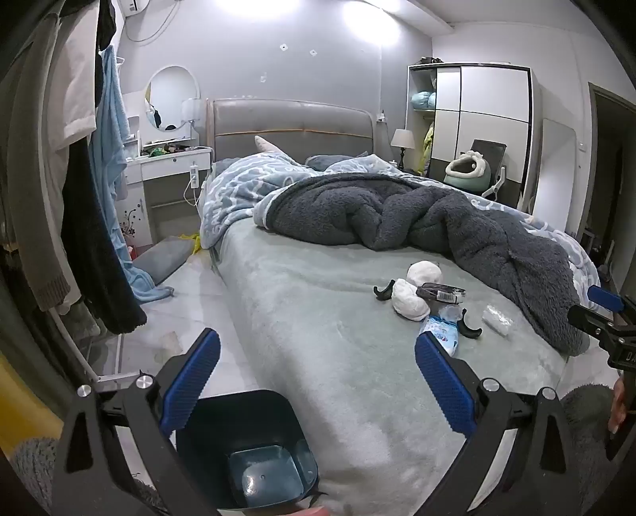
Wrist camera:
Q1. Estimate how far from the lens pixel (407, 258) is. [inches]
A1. 22.1 inches

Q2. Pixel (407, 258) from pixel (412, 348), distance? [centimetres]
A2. 30.1 centimetres

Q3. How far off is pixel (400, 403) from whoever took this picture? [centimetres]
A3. 23.2 centimetres

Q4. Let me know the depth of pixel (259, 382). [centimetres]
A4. 53.4 centimetres

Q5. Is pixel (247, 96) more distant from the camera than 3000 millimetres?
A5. no

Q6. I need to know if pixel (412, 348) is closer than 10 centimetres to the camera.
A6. no

